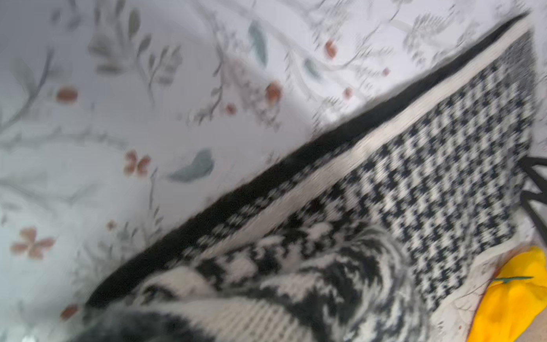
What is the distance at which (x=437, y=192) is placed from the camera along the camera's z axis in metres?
0.25

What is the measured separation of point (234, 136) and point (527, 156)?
38.2 centimetres

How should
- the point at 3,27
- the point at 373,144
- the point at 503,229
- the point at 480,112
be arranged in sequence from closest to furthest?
the point at 3,27 → the point at 373,144 → the point at 480,112 → the point at 503,229

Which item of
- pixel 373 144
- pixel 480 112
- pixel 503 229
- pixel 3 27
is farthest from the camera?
pixel 503 229

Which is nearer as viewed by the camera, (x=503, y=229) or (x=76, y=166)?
(x=76, y=166)

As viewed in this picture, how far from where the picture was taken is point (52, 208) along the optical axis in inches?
4.94

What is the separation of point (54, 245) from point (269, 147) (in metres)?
0.11

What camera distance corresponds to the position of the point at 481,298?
1.047 feet

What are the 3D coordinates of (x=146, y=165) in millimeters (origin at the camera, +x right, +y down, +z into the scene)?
(-63, -2, 139)

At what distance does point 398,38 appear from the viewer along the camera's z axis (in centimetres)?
20.2

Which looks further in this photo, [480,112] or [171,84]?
[480,112]

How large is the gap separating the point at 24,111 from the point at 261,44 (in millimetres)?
112

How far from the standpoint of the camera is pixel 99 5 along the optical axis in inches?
4.98

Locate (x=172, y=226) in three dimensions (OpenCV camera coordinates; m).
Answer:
(-0.054, 0.029, 0.147)

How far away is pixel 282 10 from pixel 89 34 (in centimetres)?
9.8

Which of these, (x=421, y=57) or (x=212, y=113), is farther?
(x=421, y=57)

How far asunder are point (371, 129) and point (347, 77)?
1.64 inches

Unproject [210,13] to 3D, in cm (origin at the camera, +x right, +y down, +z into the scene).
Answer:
(-3.2, -7.5, 14.5)

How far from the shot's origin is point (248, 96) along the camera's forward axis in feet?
0.52

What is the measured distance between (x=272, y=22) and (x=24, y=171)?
0.14 metres

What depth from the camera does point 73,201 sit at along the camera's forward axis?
12.8 centimetres

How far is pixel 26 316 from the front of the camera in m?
0.12

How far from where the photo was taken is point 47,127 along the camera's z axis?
12.3cm
